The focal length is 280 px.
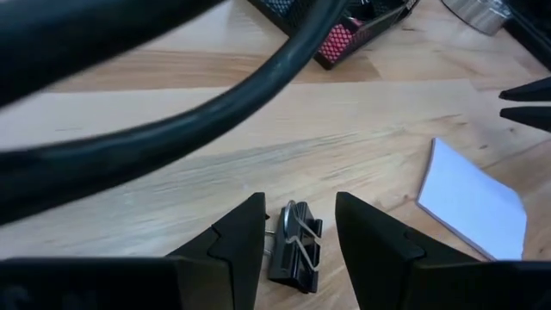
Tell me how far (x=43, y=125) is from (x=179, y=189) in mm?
59

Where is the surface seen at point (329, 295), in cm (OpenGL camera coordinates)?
(2.2, -6.0, -12.0)

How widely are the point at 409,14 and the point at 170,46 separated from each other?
1.054ft

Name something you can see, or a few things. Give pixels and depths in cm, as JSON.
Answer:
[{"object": "small black binder clip", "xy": [293, 245], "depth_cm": 10.9}]

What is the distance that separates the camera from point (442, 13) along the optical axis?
423 millimetres

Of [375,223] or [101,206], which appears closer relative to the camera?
[375,223]

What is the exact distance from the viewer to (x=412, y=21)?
349mm

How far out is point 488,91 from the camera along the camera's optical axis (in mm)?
324

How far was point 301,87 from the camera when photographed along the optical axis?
18.9 cm

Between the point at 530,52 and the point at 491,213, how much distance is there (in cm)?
50.7

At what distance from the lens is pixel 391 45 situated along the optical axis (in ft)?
0.934

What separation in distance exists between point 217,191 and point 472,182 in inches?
7.34

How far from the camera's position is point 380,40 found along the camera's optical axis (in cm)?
28.0

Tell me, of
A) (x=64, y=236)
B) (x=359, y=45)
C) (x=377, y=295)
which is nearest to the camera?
(x=377, y=295)

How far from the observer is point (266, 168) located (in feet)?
0.467

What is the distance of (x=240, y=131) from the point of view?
148 millimetres

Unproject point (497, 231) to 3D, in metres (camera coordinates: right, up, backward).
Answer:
(0.145, -0.048, -0.182)

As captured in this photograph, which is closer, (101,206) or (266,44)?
(101,206)
